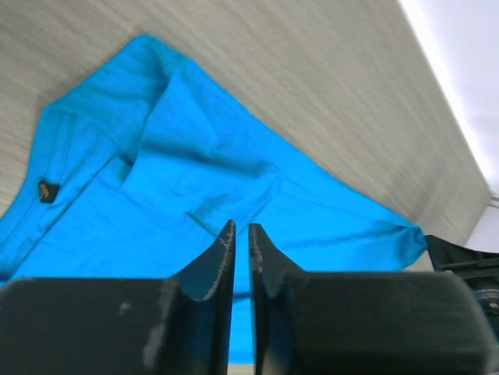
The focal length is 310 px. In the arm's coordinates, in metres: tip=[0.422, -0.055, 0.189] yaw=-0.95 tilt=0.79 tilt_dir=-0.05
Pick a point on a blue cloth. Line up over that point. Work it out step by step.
Blue cloth: at (157, 158)
Where the gripper would land: (150, 167)
Gap right in the image ≈ 0.006 m
Gap up in the image ≈ 0.008 m
Image right, in the arm's axes = (cos(yaw), sin(yaw)) = (cos(-0.95), sin(-0.95)) = (0.582, -0.813)
Image up, in the arm's axes = (-sin(yaw), cos(yaw)) = (0.813, 0.582)
Move = gap right × image right + gap up × image up = 0.006 × (0.582, -0.813) + 0.008 × (0.813, 0.582) = (0.010, 0.000) m
Goal = tip + move = (0.422, -0.055) + (0.010, 0.000) = (0.432, -0.055) m
Distance to move = √(0.010² + 0.000²) = 0.010 m
Already lined up (within 0.02 m)? 0.010 < 0.02, so yes
